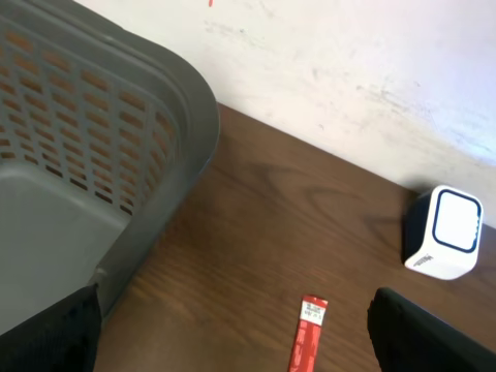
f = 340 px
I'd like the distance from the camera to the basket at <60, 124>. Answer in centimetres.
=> Approx. 33.8 centimetres.
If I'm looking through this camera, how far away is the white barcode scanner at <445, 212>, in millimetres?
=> Approx. 496 millimetres.
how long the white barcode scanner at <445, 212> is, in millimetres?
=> Approx. 142 millimetres.
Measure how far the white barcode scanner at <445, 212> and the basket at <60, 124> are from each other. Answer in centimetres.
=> Approx. 52.6 centimetres.
